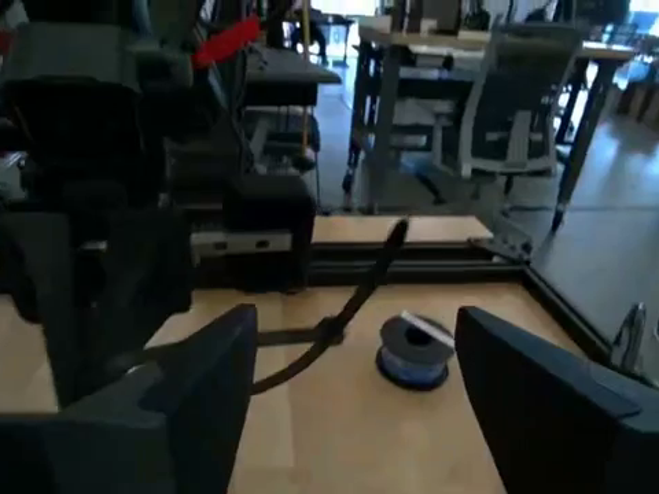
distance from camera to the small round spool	1.3 feet
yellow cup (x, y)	not visible
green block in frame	NO
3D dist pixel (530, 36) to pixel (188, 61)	7.6 feet
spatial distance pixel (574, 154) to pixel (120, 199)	9.7 feet
